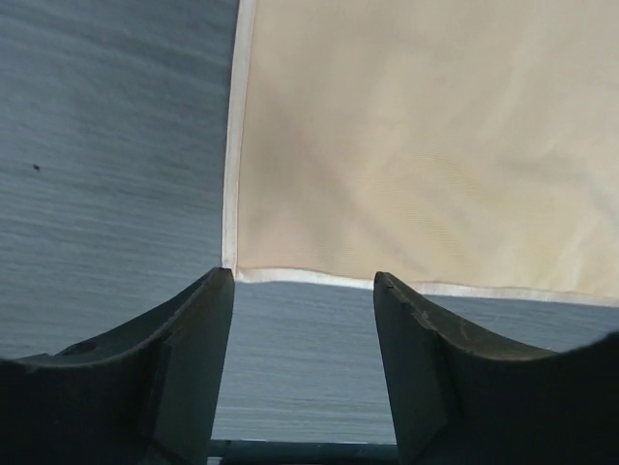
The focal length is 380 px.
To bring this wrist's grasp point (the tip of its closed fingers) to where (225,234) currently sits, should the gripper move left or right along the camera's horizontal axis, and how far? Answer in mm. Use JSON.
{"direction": "left", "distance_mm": 42}

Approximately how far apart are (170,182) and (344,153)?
91mm

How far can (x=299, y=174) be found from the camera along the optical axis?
202 millimetres

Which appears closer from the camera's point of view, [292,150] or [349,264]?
[292,150]

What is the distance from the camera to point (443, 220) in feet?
0.763

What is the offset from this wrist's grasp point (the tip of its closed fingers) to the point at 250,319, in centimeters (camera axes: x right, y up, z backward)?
(-3.3, -3.3, -8.0)

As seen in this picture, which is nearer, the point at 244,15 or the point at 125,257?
the point at 244,15

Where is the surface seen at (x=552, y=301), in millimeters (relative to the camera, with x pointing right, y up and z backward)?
(181, -50, -281)

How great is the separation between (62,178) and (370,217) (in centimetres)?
15.9

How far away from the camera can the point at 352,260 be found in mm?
229

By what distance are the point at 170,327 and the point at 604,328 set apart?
13.87 inches

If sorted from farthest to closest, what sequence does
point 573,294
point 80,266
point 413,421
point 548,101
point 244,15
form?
point 573,294, point 548,101, point 80,266, point 244,15, point 413,421

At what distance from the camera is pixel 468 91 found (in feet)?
0.674

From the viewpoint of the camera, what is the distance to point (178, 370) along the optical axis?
8.7 cm

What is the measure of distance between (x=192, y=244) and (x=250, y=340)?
7.3 centimetres

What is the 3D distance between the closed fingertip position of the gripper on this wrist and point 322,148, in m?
0.081

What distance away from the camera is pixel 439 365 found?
7.7 cm

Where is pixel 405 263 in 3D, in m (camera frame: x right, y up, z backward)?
(0.060, -0.018, -0.238)

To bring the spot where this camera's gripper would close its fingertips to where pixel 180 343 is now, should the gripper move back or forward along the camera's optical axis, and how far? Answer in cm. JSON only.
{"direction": "back", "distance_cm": 6.1}

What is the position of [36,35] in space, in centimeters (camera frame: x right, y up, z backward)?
(-11.3, 8.2, -15.5)

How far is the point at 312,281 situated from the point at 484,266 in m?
0.118

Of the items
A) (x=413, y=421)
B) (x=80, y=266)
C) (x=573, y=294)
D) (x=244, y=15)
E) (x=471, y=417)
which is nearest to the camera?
(x=471, y=417)

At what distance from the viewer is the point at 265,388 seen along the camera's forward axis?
252 mm

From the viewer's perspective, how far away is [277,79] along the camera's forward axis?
182 mm

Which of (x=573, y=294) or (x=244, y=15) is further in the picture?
(x=573, y=294)

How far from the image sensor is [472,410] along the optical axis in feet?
0.204

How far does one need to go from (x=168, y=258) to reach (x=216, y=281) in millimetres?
83
